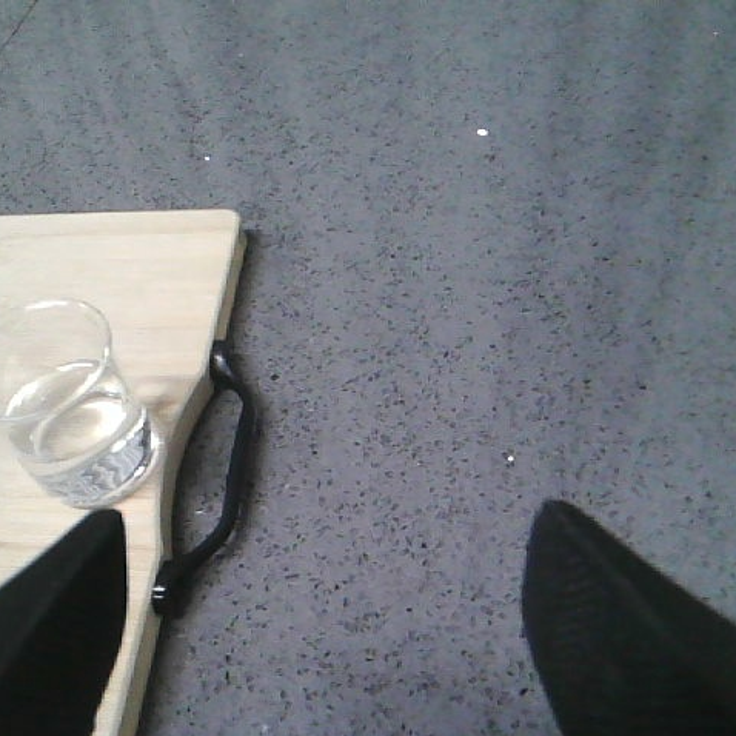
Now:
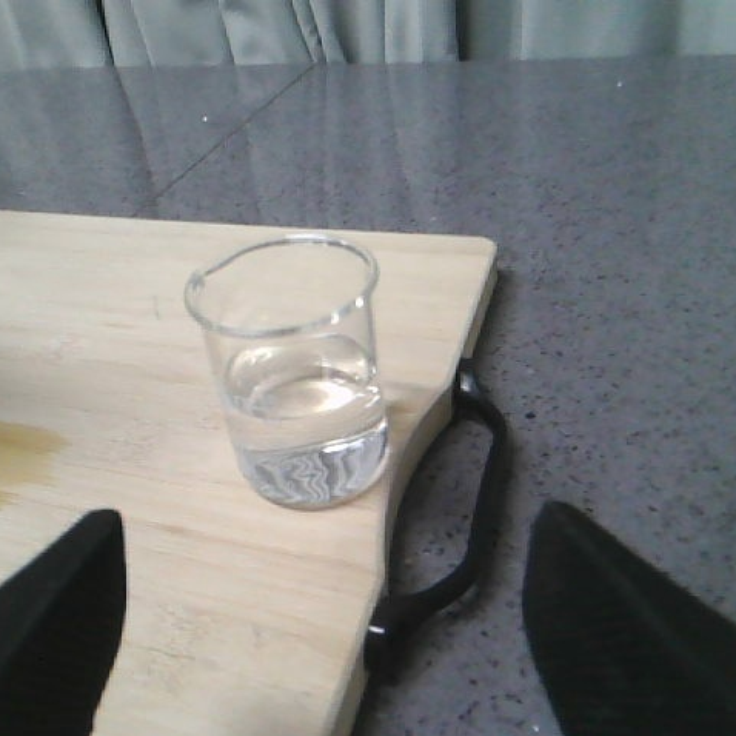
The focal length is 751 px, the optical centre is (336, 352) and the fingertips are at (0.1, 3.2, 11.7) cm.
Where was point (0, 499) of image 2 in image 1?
out of view
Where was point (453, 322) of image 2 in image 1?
[205, 308]
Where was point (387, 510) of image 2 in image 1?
[161, 494]
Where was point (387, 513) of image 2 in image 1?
[161, 496]
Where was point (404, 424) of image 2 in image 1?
[170, 416]
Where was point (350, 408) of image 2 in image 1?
[116, 435]
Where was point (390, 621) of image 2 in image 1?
[170, 579]
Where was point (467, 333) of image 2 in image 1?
[217, 316]
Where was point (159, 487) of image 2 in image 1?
out of view
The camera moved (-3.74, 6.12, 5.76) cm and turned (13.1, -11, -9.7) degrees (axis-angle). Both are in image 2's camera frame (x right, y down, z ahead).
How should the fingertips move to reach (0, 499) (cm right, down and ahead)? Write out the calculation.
Match in image 1: out of view, so can't triangulate
Estimated depth ≈ 21.6 cm
Right of the camera = (x - centre x) · depth / focal length = (0 - 336) · 21.6 / 751 = -9.7 cm
Down from the camera = (y - centre y) · depth / focal length = (499 - 352) · 21.6 / 751 = 4.2 cm
From the fingertips = (right, down, depth) - fingertips = (-9.7, 4.2, 21.6) - (0.1, 3.2, 11.7) = (-9.8, 1.0, 9.9) cm
Between the fingers? no
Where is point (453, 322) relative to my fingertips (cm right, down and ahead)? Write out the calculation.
Match in image 1: (205, 308)
Lens distortion: small
Corrected for the turn = (205, 308) rotated by (-13.1, 11, 9.7) degrees = (344, 471)
Disparity in y = 471 - 322 = 149 px
Pixels from centre = 471 - 352 = 119 px
Depth = (focal length · move down - pixels from centre · move ahead) / disparity = (751 · 6.12 - 119 · 5.76) / 149 = (4596.12 - 685.44) / 149 = 3910.68 / 149 = 26.2 cm
Right of the camera = (x - centre x) · depth / focal length = (453 - 336) · 26.2 / 751 = 4.1 cm
Down from the camera = (y - centre y) · depth / focal length = (322 - 352) · 26.2 / 751 = -1.0 cm
From the fingertips = (right, down, depth) - fingertips = (4.1, -1.0, 26.2) - (0.1, 3.2, 11.7) = (4.0, -4.2, 14.5) cm
Between the fingers? no
